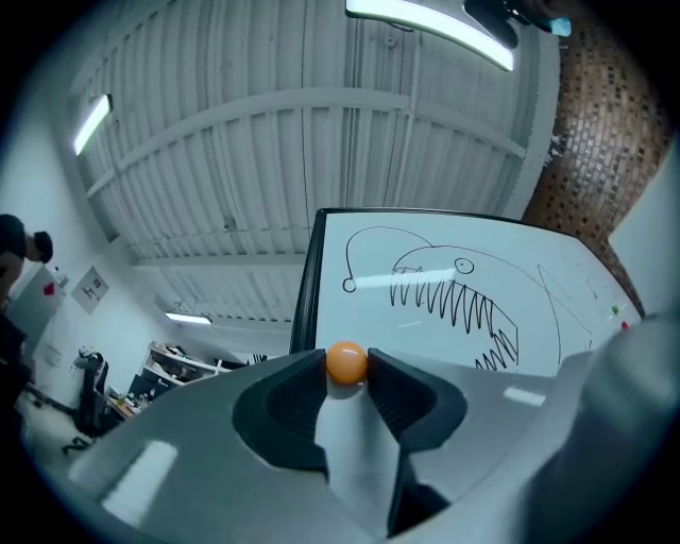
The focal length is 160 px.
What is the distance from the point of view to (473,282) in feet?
0.524

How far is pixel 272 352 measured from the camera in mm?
3022

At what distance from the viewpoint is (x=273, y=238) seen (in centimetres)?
164.6

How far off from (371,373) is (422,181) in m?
1.667

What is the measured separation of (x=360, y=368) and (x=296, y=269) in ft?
5.545

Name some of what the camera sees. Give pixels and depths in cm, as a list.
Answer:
- whiteboard (425, 334): 12.0 cm
- small round orange magnet (347, 363): 10.6 cm

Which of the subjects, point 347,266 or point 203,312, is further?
point 203,312

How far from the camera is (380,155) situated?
3.791 feet

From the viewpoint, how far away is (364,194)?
138.9cm

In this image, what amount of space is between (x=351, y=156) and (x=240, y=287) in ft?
7.200

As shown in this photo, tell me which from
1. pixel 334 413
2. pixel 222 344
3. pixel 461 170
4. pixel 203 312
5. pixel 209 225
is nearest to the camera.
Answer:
pixel 334 413

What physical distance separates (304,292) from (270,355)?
3.771m

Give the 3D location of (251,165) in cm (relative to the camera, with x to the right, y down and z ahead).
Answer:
(-78.8, -92.2, 113.7)

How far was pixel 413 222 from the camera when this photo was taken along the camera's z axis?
267 millimetres

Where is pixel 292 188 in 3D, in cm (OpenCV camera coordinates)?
(-44.3, -74.3, 131.7)

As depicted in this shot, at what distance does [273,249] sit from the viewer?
173.5 centimetres

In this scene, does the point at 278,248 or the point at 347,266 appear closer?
the point at 347,266

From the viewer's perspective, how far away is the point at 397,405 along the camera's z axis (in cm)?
6.0
